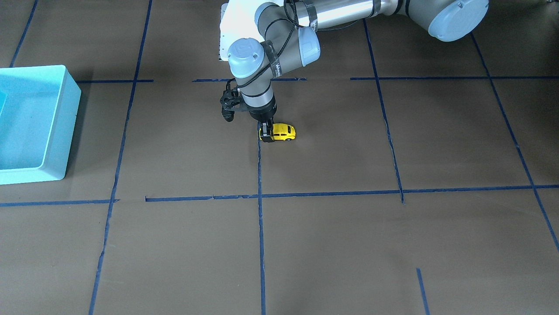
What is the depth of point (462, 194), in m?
0.86
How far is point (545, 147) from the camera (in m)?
0.94
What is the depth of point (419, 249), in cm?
78.9
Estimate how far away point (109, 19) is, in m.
1.07
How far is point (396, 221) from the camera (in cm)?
81.8
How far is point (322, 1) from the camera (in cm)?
72.5
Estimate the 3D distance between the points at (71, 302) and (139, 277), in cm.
15.6
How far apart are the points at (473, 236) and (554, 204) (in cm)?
27.9
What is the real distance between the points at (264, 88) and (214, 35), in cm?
51.3
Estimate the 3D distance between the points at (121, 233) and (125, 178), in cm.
15.1
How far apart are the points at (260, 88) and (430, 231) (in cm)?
58.7
